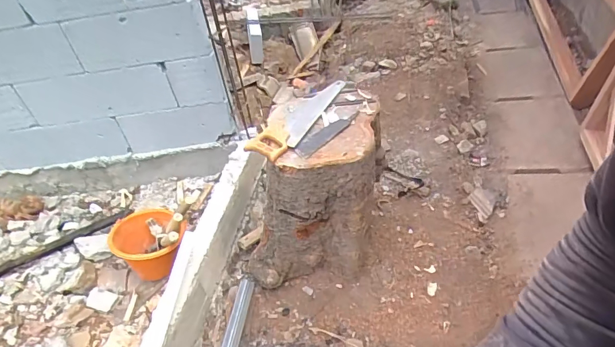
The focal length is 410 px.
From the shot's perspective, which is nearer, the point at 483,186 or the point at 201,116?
the point at 201,116

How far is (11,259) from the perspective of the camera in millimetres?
1581

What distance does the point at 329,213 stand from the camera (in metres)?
1.269

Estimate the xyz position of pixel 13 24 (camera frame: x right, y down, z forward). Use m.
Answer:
(-1.004, -0.506, 1.413)

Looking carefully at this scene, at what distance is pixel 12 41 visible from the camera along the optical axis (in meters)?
1.463

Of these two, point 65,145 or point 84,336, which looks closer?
point 84,336

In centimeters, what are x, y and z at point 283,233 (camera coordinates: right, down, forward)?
(-7.9, 19.5, 134.6)

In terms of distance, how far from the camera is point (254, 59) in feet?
9.294

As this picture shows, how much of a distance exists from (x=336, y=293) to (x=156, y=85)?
1041 millimetres

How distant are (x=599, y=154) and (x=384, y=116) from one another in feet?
3.279

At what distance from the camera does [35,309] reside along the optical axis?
1428 millimetres

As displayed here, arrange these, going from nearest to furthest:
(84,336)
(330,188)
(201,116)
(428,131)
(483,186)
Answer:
(330,188)
(84,336)
(201,116)
(483,186)
(428,131)

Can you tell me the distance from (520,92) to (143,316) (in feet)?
7.784

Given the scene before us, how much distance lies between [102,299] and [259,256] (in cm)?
56.9

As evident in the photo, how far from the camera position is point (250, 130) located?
70.97 inches

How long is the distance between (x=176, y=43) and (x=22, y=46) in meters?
0.550

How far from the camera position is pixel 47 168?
1.867 meters

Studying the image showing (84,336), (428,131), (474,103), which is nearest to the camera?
(84,336)

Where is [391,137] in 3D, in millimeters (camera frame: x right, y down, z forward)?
(429, -186, 2112)

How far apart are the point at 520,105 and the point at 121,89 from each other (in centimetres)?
210.7

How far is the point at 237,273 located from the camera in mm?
1564

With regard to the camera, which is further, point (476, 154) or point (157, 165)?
point (476, 154)

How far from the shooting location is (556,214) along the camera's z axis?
1737mm
